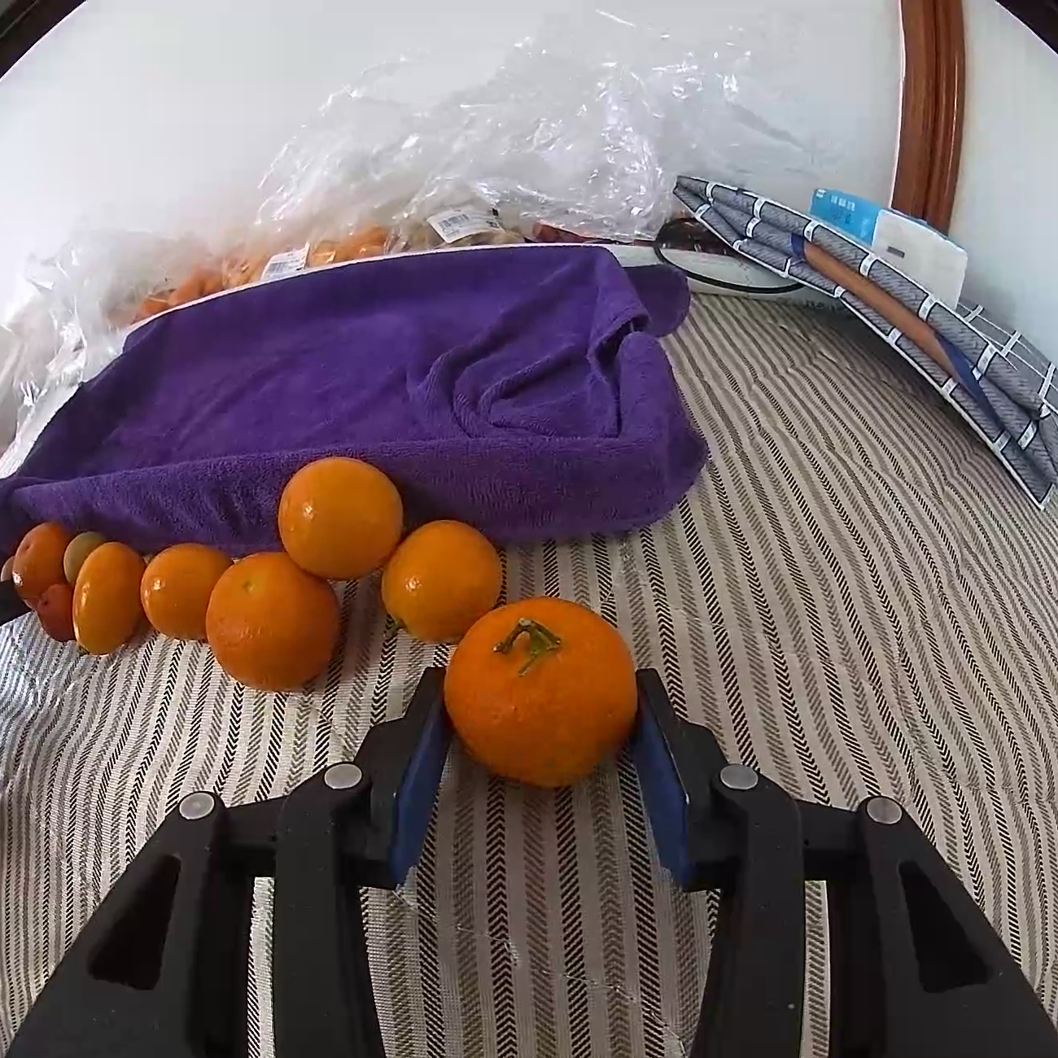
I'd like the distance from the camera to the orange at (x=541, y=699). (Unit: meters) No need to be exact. 0.09 m
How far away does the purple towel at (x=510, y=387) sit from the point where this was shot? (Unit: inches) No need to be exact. 8 in
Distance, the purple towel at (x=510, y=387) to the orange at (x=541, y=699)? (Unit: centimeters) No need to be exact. 15 cm
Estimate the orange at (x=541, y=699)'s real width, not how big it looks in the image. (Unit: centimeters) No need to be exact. 4 cm
